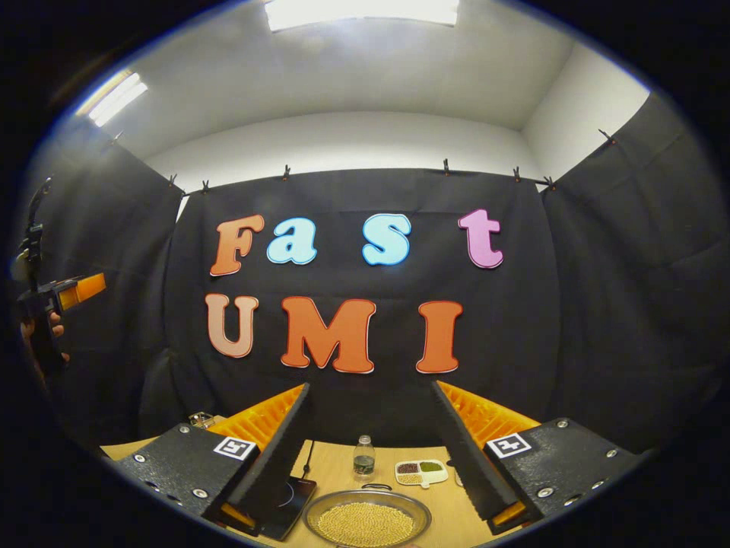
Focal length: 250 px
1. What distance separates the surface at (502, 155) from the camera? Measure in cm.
136.0
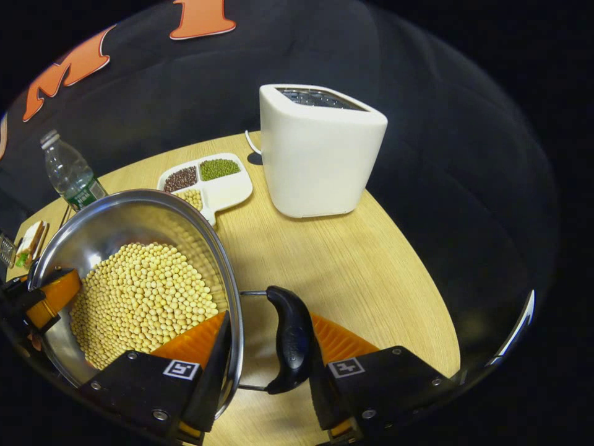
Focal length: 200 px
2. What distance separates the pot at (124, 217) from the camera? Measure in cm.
15.4
